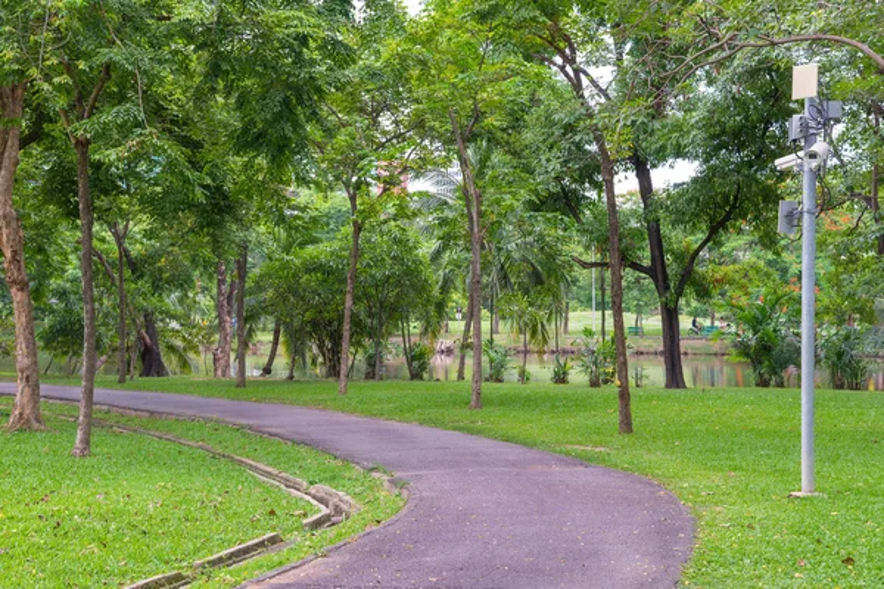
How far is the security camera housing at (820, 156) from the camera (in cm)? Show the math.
Edge pixels: (819, 140), (819, 167)
Physical span ≈ 28.1 cm
Span in pixels = 167 − 140 = 27 px
Focal length ≈ 900 px
Depth = focal length × physical span ÷ span in pixels = 900 × 28.1 ÷ 27 = 936.7 cm
